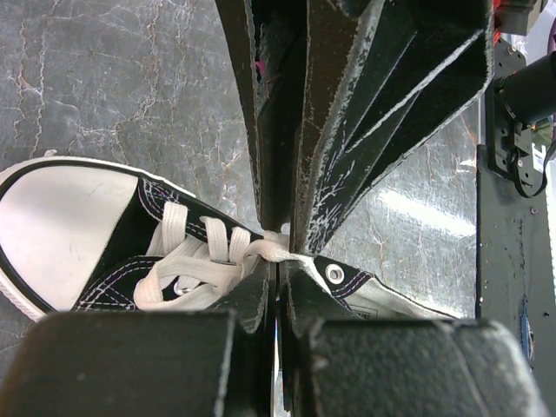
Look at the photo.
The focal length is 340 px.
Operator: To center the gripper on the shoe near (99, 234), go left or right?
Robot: Left.
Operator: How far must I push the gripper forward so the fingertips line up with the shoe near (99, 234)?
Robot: About 0.6 centimetres.
